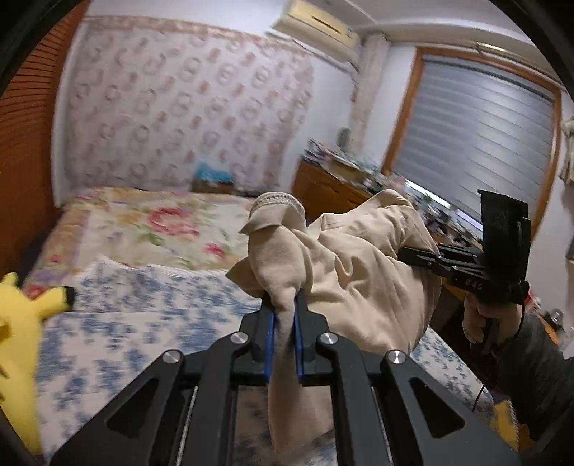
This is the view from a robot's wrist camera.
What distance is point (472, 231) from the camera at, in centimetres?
115.0
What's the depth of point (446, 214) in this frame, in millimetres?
1339
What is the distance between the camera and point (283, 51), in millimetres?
1489
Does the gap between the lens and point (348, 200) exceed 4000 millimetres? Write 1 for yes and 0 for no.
0
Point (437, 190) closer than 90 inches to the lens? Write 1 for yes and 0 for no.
1
